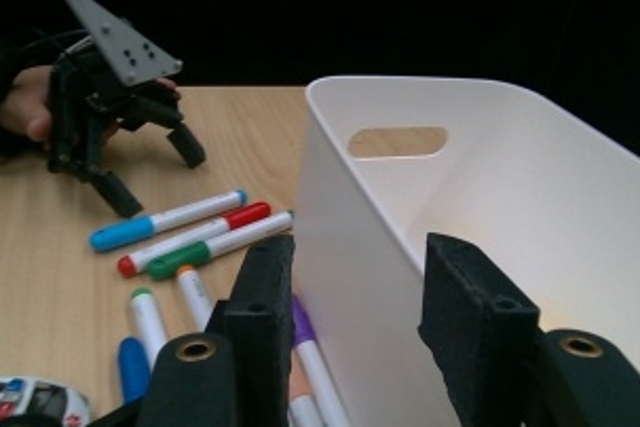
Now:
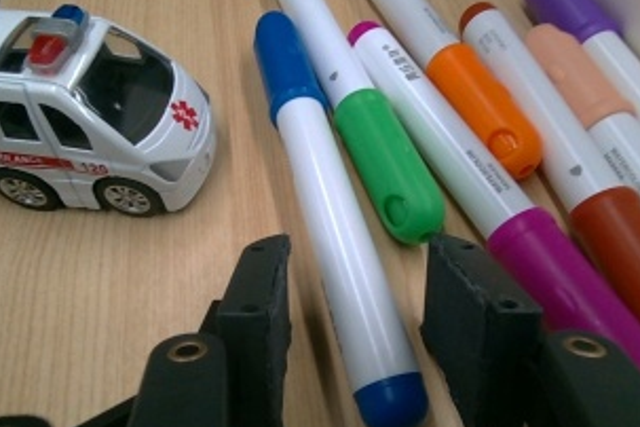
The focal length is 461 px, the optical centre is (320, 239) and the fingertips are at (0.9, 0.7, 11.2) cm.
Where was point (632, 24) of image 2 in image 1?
[322, 334]
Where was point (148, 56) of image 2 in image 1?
[55, 387]
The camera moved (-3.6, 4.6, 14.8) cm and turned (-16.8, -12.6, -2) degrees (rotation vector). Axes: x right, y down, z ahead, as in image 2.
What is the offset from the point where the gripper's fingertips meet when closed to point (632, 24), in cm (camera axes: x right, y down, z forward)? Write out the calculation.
Match in image 1: (322, 334)
Lens distortion: small
Corrected for the turn = (322, 334) rotated by (16.8, 12.6, 2) degrees = (424, 199)
Shift in x = 424 − 632 = -208 px
Pixels from centre = 424 − 320 = 104 px
Depth = (focal length × move right − pixels from centre × move ahead) ÷ shift = (461 × (-3.6) − 104 × 14.8) ÷ (-208) = (-1659.6 − 1539.2) ÷ (-208) = -3198.8 ÷ (-208) = 15.4 cm
Right of the camera ≈ 10.6 cm
Down from the camera ≈ -7.3 cm
Offset = (right, down, depth) − fingertips = (10.6, -7.3, 15.4) − (0.9, 0.7, 11.2) = (9.7, -8.0, 4.2) cm
Would the fingertips close on that exact spot? no
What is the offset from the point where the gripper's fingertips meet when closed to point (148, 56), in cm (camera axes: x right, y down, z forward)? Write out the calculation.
Match in image 1: (55, 387)
Lens distortion: small
Corrected for the turn = (55, 387) rotated by (16.8, 12.6, 2) degrees = (183, 234)
Shift in y = 234 − 56 = 178 px
Pixels from centre = 234 − 239 = -5 px
Depth = (focal length × move down − pixels from centre × move ahead) ÷ shift = (461 × 4.6 − (-5) × 14.8) ÷ 178 = (2120.6 − (-74)) ÷ 178 = 2194.6 ÷ 178 = 12.3 cm
Right of the camera = (x − centre x) × depth ÷ focal length = (148 − 320) × 12.3 ÷ 461 = -4.6 cm
Down from the camera = (y − centre y) × depth ÷ focal length = (56 − 239) × 12.3 ÷ 461 = -4.9 cm
Offset = (right, down, depth) − fingertips = (-4.6, -4.9, 12.3) − (0.9, 0.7, 11.2) = (-5.5, -5.6, 1.1) cm
Would the fingertips close on that exact spot? no
